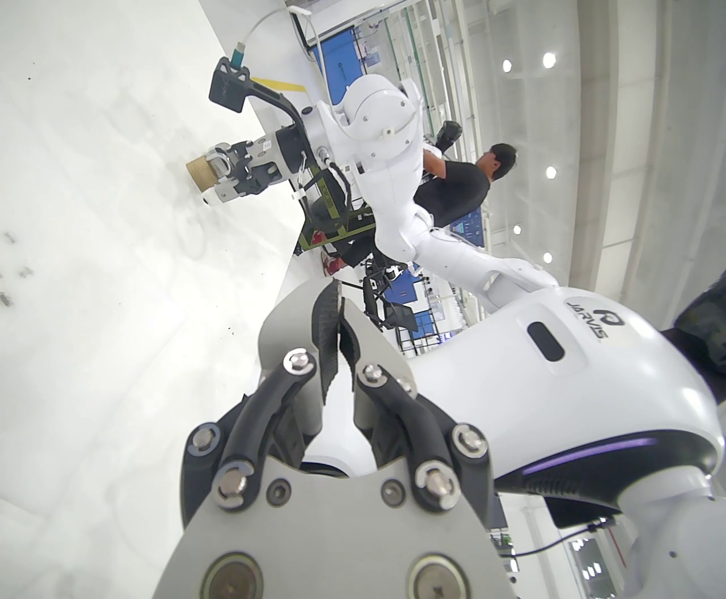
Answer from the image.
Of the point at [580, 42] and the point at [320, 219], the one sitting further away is the point at [580, 42].
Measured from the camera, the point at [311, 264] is 2.5 metres away.
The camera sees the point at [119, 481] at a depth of 0.2 metres.
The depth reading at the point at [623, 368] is 0.3 metres.
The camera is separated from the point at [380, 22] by 4.4 metres.
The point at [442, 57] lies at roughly 4.3 metres from the camera.
